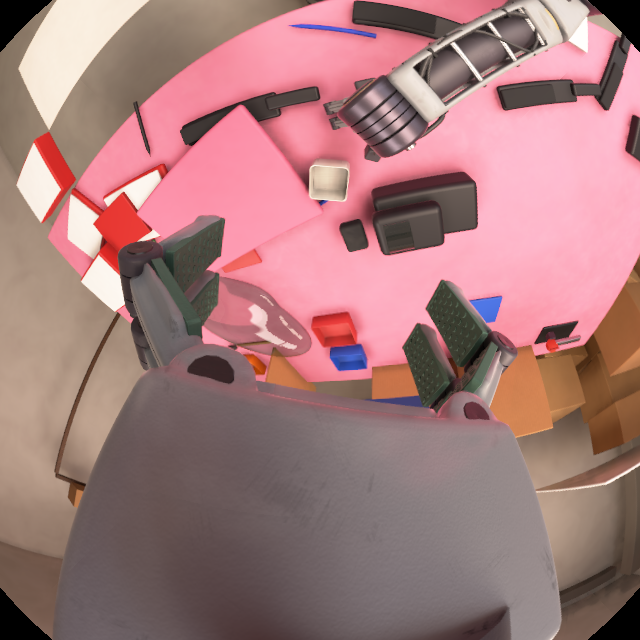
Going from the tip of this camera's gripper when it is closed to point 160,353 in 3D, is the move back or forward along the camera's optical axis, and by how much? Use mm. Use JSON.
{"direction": "back", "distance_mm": 83}

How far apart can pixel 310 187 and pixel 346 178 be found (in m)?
0.085

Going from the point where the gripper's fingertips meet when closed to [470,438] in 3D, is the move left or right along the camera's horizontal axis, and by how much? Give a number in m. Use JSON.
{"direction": "right", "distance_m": 0.026}

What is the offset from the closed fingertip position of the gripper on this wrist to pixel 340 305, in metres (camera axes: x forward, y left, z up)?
(0.675, -0.062, 0.031)

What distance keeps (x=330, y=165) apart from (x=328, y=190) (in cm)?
8.5

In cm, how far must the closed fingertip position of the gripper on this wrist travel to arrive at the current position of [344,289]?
62.4

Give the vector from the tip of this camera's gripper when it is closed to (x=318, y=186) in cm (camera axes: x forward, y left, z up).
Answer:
(36.4, 0.7, 27.4)

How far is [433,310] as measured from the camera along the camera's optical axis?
4.90 inches

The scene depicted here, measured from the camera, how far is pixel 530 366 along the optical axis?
810 millimetres

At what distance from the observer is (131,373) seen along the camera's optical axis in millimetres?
2253

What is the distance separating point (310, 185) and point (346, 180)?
0.085 meters

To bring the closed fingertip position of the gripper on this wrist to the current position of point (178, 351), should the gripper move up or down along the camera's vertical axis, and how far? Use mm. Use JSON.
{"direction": "down", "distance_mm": 22}

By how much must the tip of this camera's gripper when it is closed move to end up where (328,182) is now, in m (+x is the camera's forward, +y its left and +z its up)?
(0.354, -0.015, 0.278)

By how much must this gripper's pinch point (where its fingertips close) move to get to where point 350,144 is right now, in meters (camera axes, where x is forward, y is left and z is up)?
(0.282, -0.057, 0.331)

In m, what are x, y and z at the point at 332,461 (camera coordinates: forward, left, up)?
(0.031, -0.002, -0.019)

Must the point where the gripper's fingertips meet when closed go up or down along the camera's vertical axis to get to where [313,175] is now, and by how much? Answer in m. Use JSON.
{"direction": "up", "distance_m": 0.288}

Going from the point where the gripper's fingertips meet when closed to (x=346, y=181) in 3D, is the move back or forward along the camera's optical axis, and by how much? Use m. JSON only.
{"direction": "forward", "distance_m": 0.345}

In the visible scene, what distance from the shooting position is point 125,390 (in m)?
2.132

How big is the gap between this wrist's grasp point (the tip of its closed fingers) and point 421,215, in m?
0.379

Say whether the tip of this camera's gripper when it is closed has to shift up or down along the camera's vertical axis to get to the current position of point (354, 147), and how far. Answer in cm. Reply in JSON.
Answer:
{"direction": "up", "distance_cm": 32.6}
